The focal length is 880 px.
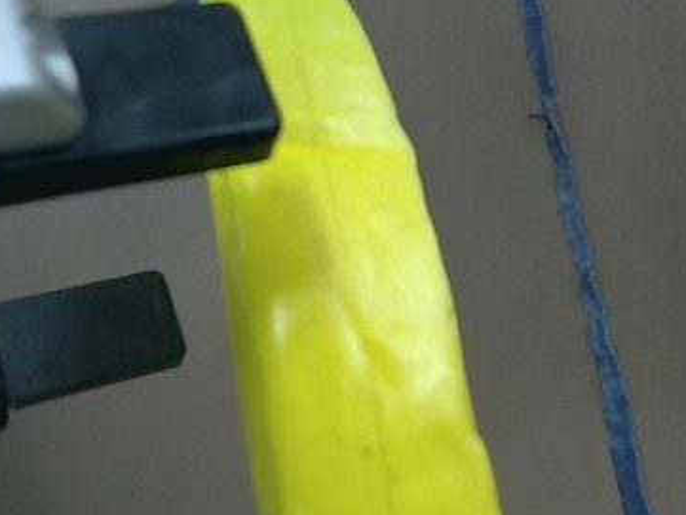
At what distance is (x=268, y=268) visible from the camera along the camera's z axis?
0.421ft

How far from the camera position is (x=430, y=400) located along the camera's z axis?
0.126 m

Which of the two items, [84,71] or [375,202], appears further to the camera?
[375,202]

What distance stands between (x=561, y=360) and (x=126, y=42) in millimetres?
255

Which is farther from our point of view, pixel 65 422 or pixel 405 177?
pixel 65 422

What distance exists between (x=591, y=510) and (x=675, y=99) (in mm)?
147

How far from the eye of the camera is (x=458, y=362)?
13.1 cm

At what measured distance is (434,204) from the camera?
35.4 cm

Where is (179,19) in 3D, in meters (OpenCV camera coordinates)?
(-0.019, -0.028, 0.104)

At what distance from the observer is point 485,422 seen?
339mm

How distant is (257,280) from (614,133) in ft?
0.735

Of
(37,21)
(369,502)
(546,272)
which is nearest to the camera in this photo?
(37,21)

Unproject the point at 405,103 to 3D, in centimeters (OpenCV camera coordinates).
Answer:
(2.6, -6.3, 36.3)

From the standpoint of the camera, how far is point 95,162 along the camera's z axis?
9.5cm

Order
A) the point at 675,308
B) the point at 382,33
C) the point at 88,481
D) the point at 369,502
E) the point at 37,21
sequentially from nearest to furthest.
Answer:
the point at 37,21 < the point at 369,502 < the point at 675,308 < the point at 382,33 < the point at 88,481

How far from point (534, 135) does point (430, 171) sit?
4.5cm

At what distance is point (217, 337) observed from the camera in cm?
41.2

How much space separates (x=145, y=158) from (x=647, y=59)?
25.8cm

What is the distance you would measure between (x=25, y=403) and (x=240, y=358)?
0.064 metres

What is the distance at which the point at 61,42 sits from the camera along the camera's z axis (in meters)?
0.094

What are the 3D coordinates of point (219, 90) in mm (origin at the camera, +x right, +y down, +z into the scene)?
(-14, -20, 102)

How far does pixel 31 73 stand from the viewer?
8.7 cm

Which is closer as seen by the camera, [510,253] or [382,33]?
[510,253]
